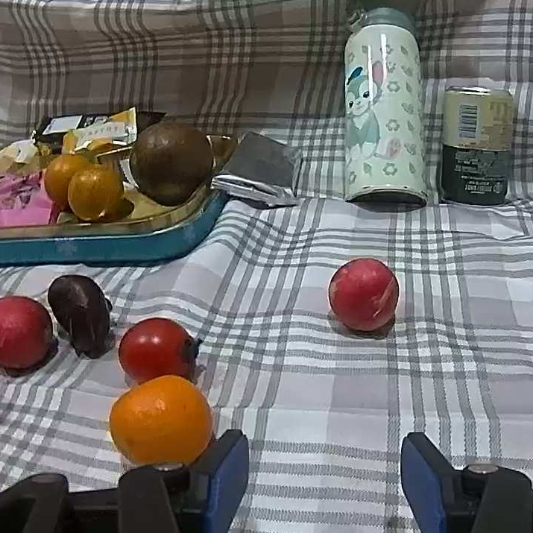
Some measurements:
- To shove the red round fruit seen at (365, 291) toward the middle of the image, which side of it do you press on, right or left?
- Right
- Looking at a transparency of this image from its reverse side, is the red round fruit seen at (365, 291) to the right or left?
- Left
